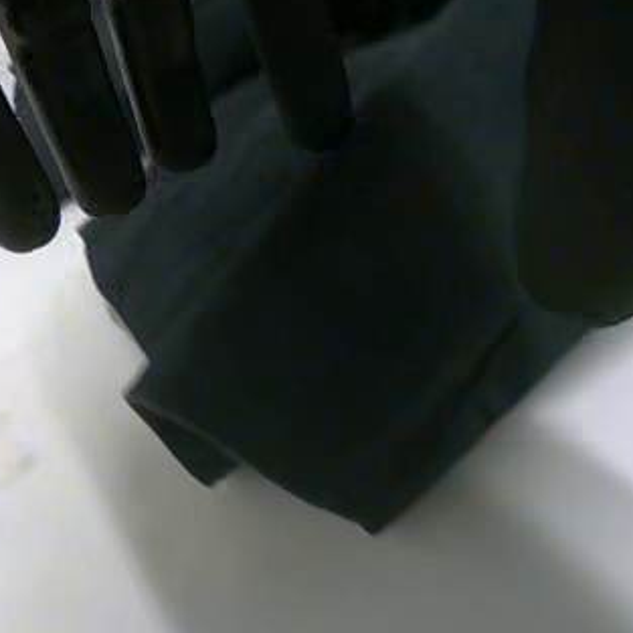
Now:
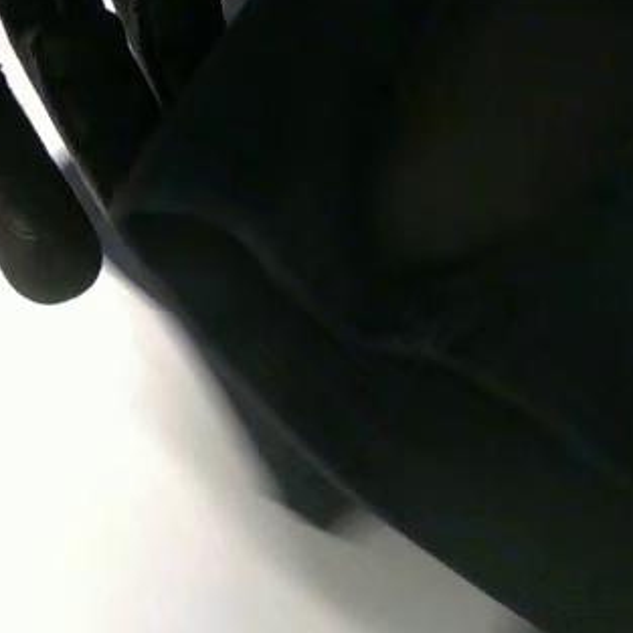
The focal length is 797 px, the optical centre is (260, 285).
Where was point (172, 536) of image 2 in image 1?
[25, 296]
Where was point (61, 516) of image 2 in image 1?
out of view
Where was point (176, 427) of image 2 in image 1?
[71, 224]
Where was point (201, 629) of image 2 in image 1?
[8, 361]
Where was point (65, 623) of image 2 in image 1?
out of view
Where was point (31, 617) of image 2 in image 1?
out of view
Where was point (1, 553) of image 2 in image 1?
out of view
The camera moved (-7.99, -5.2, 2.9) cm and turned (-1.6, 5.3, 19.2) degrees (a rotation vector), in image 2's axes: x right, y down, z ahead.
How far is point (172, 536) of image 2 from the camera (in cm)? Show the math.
Same point in image 1: (25, 296)
Lens distortion: small
Without the rotation = (25, 296) rotated by (1.6, -5.3, -19.2) degrees = (-42, 366)
Parallax in x = -42 − 172 = -214 px
Pixels from centre = -42 − 260 = -302 px
Depth = (focal length × move right − pixels from centre × move ahead) / parallax = (797 × (-7.99) − (-302) × 2.9) / (-214) = (-6368.03 − (-875.8)) / (-214) = -5492.23 / (-214) = 25.7 cm
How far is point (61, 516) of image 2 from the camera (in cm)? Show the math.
Same point in image 1: out of view, so can't triangulate
Depth ≈ 28.8 cm
